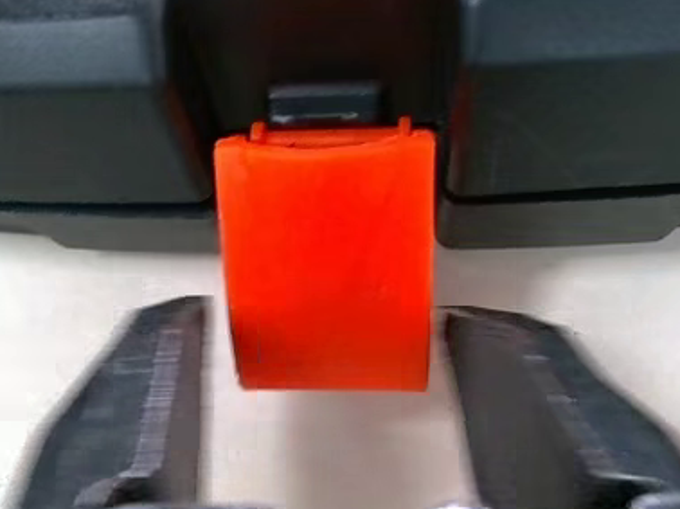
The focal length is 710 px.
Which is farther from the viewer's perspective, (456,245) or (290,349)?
(456,245)

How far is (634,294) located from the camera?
0.12m

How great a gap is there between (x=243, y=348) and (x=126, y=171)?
29mm

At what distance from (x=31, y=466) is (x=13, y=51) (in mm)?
45

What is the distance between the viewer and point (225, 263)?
3.49 inches

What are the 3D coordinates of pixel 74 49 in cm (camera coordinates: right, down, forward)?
(-2.9, -2.2, 7.6)

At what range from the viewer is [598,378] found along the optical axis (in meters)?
0.08

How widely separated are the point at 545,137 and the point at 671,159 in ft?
0.06

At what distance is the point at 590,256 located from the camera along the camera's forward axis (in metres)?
0.13

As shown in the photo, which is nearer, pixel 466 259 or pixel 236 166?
pixel 236 166

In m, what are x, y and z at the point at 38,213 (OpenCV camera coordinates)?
(-0.047, -0.007, 0.107)

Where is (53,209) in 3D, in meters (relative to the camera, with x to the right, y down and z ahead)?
(-0.044, -0.007, 0.107)

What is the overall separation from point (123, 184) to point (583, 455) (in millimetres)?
68

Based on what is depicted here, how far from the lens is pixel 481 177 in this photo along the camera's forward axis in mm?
99

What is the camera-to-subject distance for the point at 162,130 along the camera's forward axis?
8.5 cm

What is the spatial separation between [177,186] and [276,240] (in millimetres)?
19

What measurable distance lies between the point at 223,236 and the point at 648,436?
0.168 feet

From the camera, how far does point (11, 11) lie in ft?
0.25

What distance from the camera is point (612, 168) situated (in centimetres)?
9.6

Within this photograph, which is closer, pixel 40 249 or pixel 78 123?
pixel 78 123

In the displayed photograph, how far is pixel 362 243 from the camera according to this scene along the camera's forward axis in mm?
88
